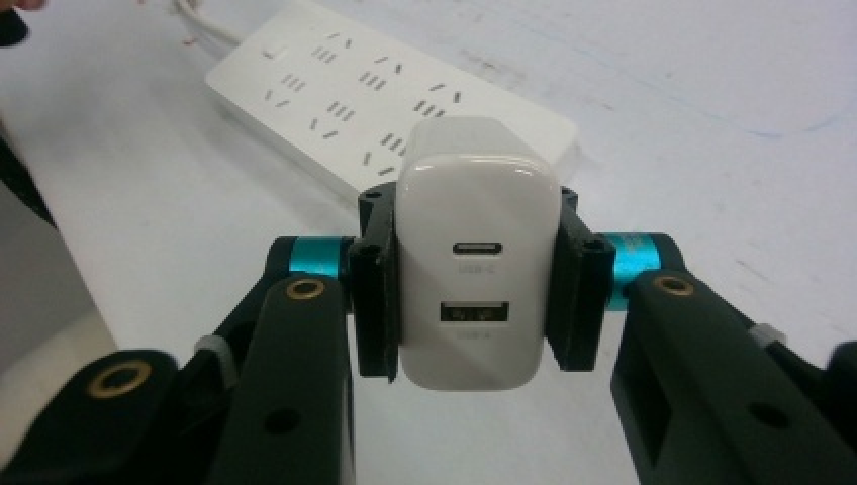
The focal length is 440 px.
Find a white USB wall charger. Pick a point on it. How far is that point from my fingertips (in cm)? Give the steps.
Where the fingertips would meet: at (462, 267), depth ≈ 11.2 cm
White USB wall charger: at (478, 186), depth ≈ 8.6 cm
Ahead = object depth - fingertip depth = 8.6 - 11.2 = -2.6 cm
Right of the fingertips ≈ 0.1 cm
Down from the fingertips ≈ -1.7 cm
Straight-line distance = √(ahead² + right² + down²) = √((-2.6)² + 0.1² + (-1.7)²) = 3.1 cm
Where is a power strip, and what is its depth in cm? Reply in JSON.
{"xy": [334, 89], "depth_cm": 24.4}
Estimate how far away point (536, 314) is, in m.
0.10
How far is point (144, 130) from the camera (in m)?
0.31
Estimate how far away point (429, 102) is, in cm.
22.5
